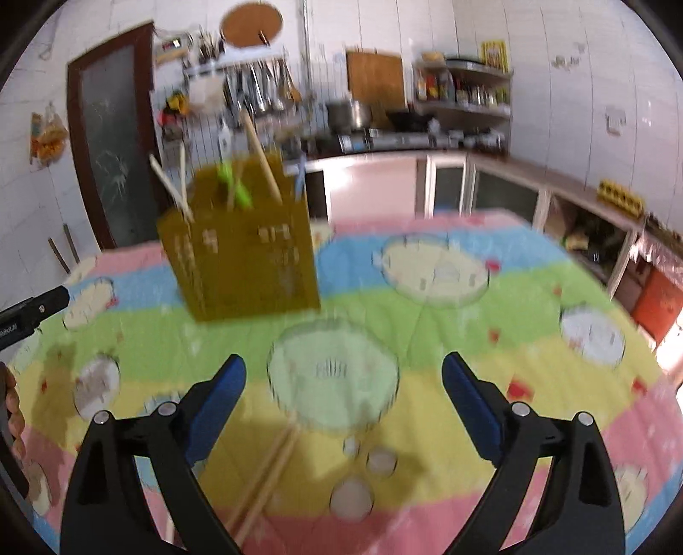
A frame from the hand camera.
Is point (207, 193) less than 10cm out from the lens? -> no
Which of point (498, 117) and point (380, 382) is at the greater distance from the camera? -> point (498, 117)
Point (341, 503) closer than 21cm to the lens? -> yes
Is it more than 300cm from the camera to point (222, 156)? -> no
